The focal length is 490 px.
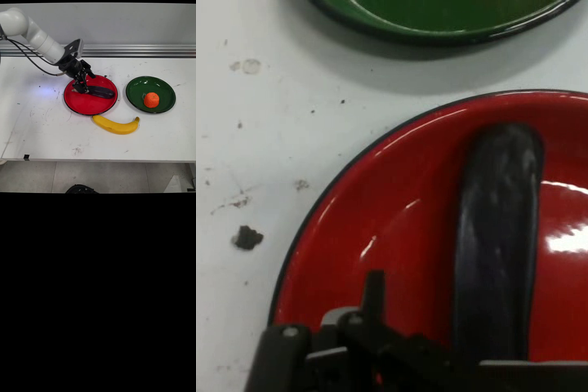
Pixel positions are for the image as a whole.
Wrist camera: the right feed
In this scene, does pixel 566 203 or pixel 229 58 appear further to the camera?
pixel 229 58

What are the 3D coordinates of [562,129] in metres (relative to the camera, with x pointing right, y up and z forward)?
(0.088, 0.034, 0.252)

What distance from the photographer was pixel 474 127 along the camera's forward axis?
0.822 feet

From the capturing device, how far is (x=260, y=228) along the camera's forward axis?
28.0 centimetres

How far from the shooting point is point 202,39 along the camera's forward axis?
13.48 inches

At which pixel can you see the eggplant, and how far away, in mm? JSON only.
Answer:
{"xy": [495, 237], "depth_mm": 220}

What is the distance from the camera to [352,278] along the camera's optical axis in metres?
0.252

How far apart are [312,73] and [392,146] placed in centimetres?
10.9

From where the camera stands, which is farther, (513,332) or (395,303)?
(395,303)

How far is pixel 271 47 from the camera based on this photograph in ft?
1.092

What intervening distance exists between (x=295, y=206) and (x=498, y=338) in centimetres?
13.7

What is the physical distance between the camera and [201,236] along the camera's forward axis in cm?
28.3

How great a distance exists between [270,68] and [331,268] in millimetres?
152

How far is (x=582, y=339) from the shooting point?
9.31 inches

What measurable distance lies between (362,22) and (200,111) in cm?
11.6

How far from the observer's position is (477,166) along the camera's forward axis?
23.8 centimetres

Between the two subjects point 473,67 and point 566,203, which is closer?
point 566,203

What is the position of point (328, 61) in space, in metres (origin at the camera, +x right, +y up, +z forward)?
(-0.041, 0.088, 0.324)
